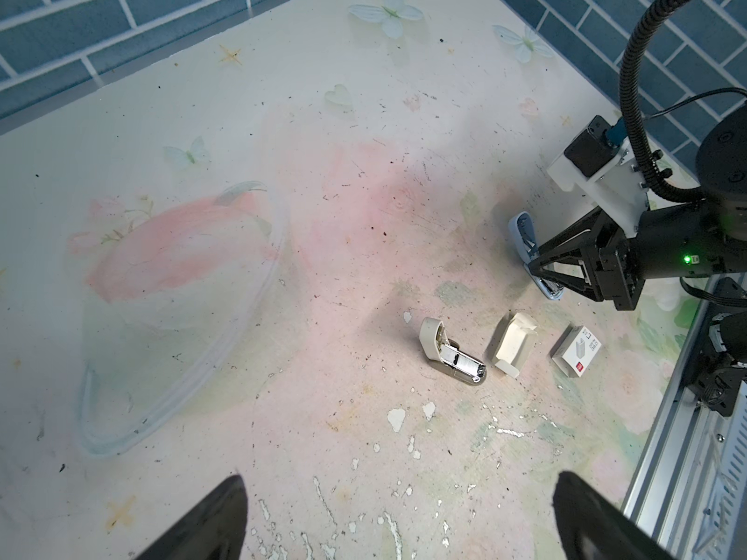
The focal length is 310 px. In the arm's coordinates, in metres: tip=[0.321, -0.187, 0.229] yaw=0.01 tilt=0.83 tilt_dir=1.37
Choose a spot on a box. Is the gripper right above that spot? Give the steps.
Box: pixel (580, 346)
Where the gripper would land: (342, 445)
Error right in the image ≈ 0.270 m
Error up in the image ≈ 0.096 m
Image right, in the arm's axes = (cos(yaw), sin(yaw)) = (cos(0.01), sin(0.01)) = (1.000, 0.010)
Image up, in the arm's axes = (-sin(yaw), cos(yaw)) = (-0.010, 1.000)
Move = error right × image right + error up × image up = 0.270 × (1.000, 0.010) + 0.096 × (-0.010, 1.000) = (0.269, 0.099) m
New position = tip + move = (0.321, -0.187) + (0.269, 0.099) = (0.590, -0.088) m
Distance to move = √(0.269² + 0.099²) = 0.287 m
Lined up (within 0.02 m)? 0.287 ≥ 0.02, so no
